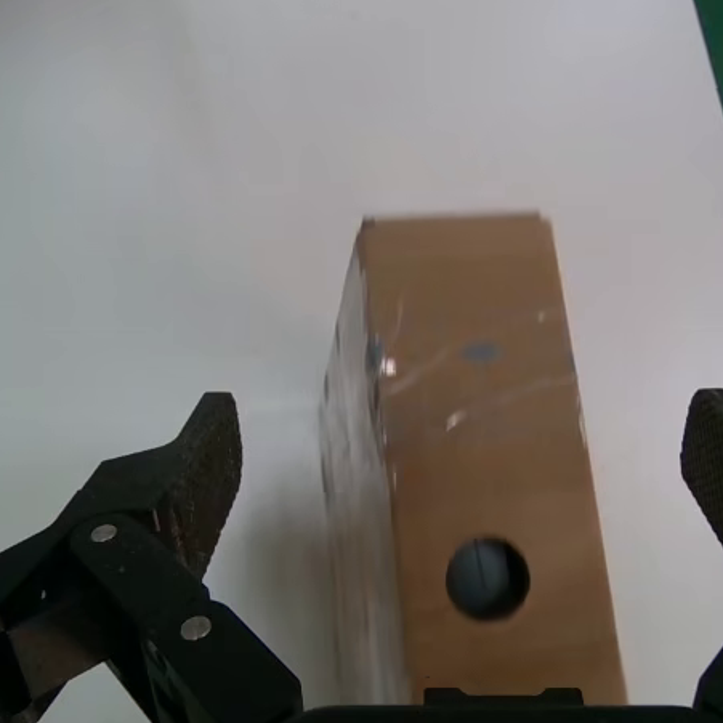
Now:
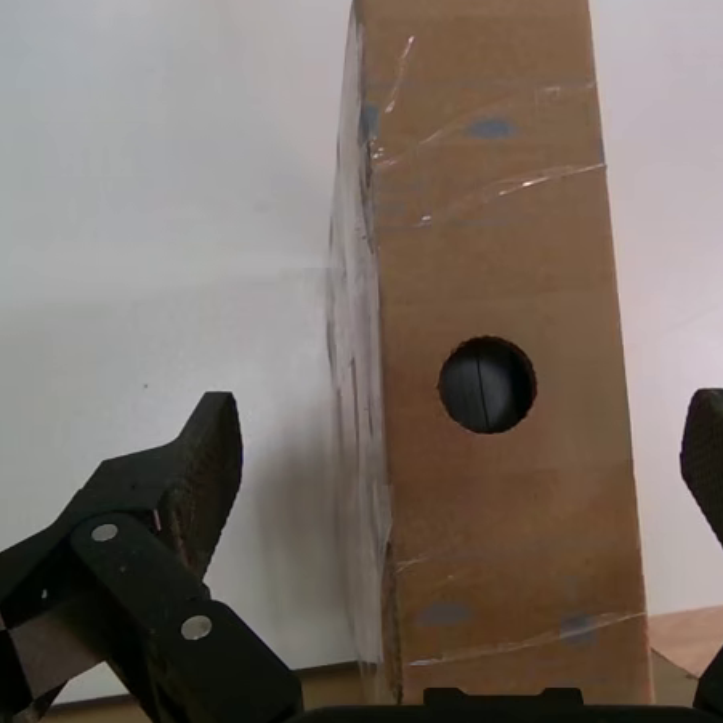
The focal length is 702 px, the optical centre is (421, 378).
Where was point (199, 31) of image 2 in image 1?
[200, 195]
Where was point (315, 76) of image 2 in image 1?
[307, 232]
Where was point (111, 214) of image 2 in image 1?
[118, 366]
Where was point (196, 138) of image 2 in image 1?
[198, 293]
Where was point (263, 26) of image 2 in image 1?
[259, 189]
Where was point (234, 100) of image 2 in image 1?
[233, 256]
